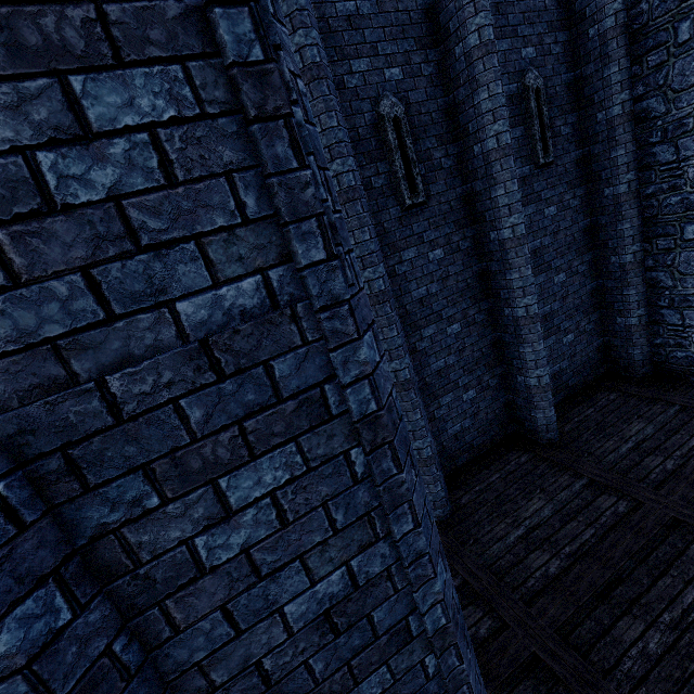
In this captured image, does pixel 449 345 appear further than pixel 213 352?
Yes

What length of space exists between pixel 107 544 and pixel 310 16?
5.71 m

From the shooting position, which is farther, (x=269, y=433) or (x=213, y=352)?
(x=269, y=433)

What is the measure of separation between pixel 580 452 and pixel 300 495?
7.29 meters

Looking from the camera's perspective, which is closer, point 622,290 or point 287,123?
point 287,123

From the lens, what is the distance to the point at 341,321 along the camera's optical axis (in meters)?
1.56

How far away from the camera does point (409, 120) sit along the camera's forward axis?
232 inches

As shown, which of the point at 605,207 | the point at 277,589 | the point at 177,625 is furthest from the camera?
the point at 605,207

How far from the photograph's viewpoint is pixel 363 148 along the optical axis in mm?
5645

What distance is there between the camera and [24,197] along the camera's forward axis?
3.56 ft

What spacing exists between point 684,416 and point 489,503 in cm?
438

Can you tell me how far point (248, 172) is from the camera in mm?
1335

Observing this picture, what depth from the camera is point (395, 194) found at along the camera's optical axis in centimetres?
598

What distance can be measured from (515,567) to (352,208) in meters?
5.77

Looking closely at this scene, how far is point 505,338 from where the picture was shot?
718cm

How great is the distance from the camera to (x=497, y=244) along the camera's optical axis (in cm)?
645

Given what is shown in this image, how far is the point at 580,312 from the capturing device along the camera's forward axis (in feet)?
27.5

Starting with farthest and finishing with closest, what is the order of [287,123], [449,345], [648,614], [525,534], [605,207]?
[605,207] > [449,345] > [525,534] > [648,614] > [287,123]

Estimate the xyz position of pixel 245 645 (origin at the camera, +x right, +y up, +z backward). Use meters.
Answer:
(-0.47, -1.37, -1.59)

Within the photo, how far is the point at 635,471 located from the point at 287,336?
7.38 meters

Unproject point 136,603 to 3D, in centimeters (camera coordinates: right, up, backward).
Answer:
(-84, -102, -138)

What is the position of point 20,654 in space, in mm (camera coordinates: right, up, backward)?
(-1018, -957, -1080)

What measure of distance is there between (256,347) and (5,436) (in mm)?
853
